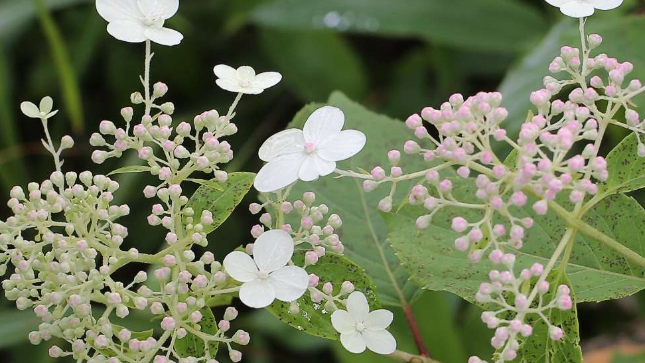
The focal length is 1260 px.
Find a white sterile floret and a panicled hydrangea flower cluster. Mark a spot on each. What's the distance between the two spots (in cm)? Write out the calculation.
White sterile floret: at (306, 150), depth ~ 30.7 cm
Panicled hydrangea flower cluster: at (160, 285), depth ~ 31.4 cm
Offset in the image plane ~ 4.9 cm
Depth offset = 31.4 - 30.7 = 0.7 cm
Total distance = sqrt(offset in the image plane**2 + depth offset**2) = sqrt(4.9**2 + 0.7**2) = 4.9 cm
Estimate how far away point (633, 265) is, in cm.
31.6
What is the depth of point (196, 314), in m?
0.310
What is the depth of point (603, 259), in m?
0.322
